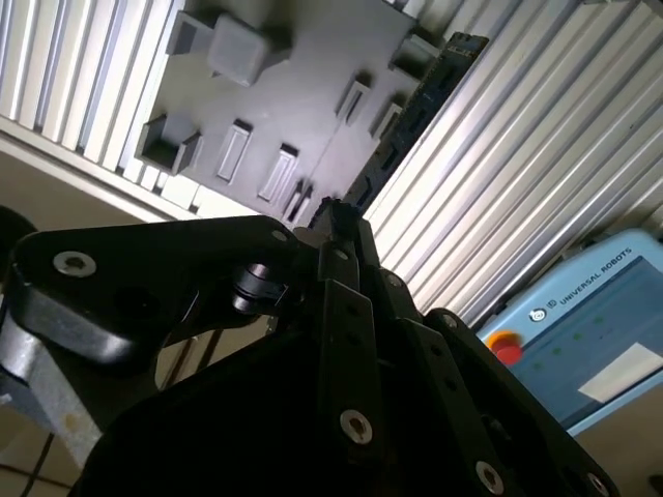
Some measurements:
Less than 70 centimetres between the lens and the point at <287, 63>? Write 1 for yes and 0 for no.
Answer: 1
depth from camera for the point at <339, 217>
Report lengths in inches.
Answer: About 5.9 inches.
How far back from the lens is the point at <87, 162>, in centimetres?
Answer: About 40.3 centimetres.
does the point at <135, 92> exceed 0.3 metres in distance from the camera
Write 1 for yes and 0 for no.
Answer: 1
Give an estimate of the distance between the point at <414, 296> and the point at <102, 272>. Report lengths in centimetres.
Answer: About 41.9 centimetres.
